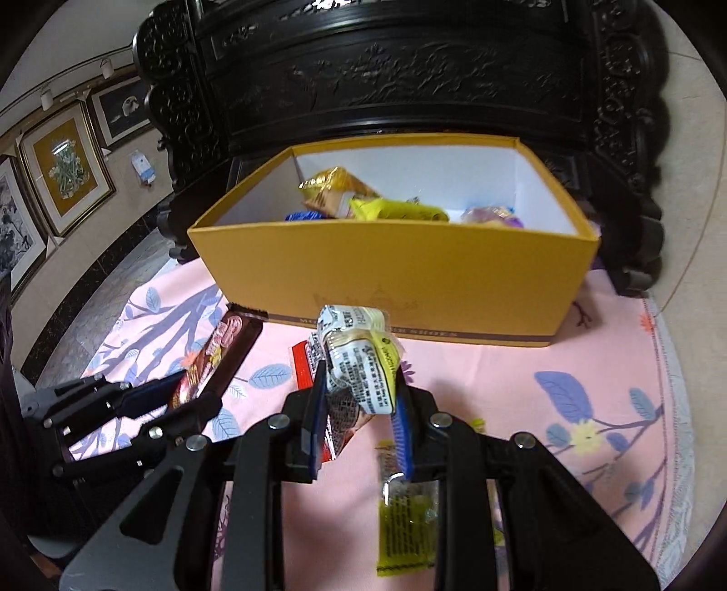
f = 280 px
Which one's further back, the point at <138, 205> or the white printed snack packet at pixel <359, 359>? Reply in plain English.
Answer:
The point at <138, 205> is farther.
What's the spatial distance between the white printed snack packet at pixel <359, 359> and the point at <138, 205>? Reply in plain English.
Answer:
Roughly 140.0 inches in a straight line.
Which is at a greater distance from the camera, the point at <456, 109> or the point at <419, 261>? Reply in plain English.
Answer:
It's the point at <456, 109>.
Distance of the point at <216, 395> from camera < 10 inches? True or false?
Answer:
true
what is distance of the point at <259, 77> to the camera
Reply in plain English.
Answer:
13.0 inches from the camera.
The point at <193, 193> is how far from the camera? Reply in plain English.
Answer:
That's 15.1 inches.
